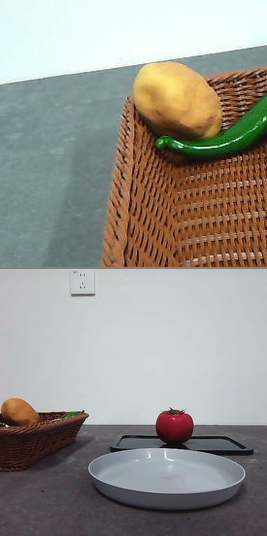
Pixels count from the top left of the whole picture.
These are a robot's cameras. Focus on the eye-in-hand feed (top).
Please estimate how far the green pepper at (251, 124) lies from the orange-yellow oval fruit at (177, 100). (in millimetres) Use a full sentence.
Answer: Taking depth into account, the green pepper at (251, 124) and the orange-yellow oval fruit at (177, 100) are 76 millimeters apart.
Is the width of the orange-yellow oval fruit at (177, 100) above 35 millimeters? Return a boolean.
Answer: true
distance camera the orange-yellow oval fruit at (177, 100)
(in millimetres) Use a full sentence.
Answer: Looking through the camera, the orange-yellow oval fruit at (177, 100) is about 357 millimeters away.
